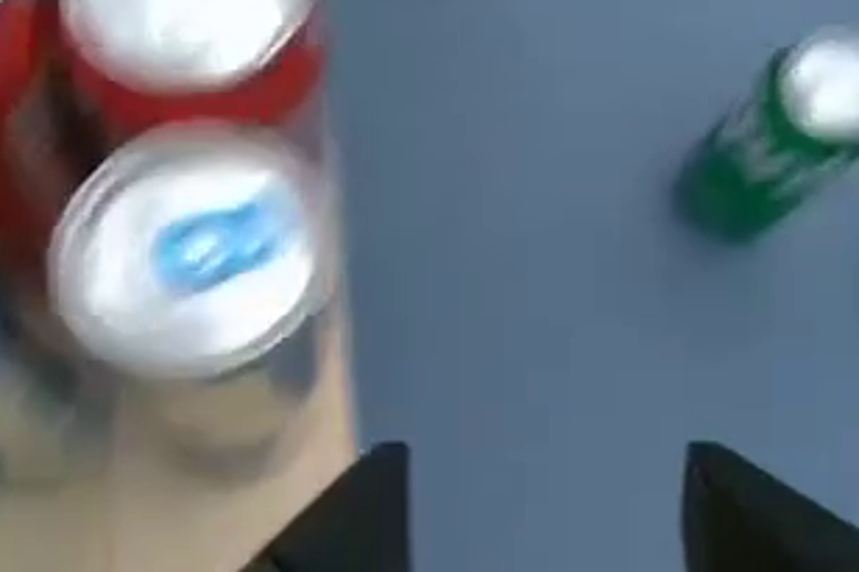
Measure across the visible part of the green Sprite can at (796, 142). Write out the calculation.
Physical size ≈ 5.4 cm
Endpoints: (751, 97), (830, 176)
Apparent size = √((830 − 751)² + (176 − 97)²) = 112 px
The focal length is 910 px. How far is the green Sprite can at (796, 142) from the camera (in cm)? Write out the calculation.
Depth = focal length × physical size / apparent size = 910 × 5.4 / 112 = 43.9 cm
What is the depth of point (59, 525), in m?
0.282
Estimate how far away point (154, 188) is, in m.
0.184
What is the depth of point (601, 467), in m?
0.458
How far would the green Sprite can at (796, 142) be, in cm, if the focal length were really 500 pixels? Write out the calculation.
Depth = focal length × physical size / apparent size = 500 × 5.4 / 112 = 24.1 cm
